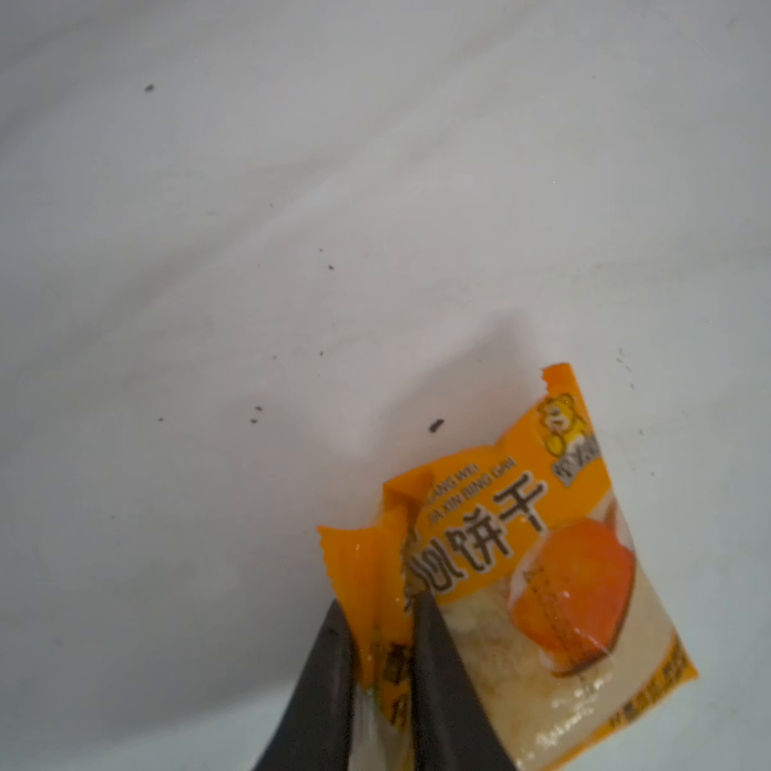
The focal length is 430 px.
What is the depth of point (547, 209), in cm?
11.8
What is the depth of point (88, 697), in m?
0.093
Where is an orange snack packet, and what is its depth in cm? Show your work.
Location: (499, 528)
Endpoints: (358, 648), (629, 536)
Span in pixels = √((629 − 358)² + (648 − 536)²) = 293 px
Physical span ≈ 5.8 cm
Distance from the camera = focal length × physical span / span in pixels = 430 × 5.8 / 293 = 8.5 cm
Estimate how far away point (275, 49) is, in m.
0.105
